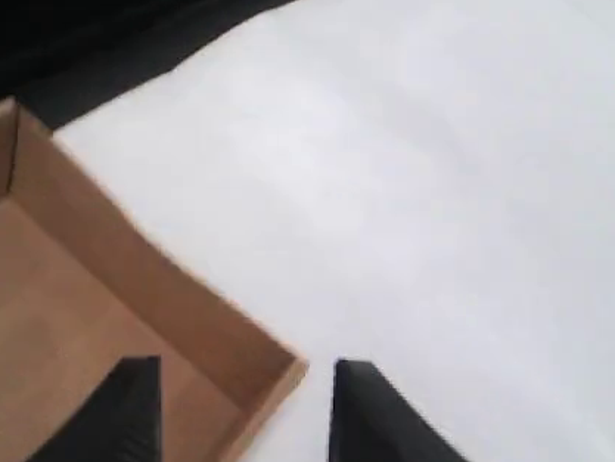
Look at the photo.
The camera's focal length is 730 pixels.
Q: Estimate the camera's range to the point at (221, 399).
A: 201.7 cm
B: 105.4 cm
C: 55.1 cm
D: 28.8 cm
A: D
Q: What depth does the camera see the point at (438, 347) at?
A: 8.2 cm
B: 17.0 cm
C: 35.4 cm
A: C
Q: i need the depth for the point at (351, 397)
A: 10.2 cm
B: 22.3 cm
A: A
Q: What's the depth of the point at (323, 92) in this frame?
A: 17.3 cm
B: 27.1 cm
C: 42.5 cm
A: C
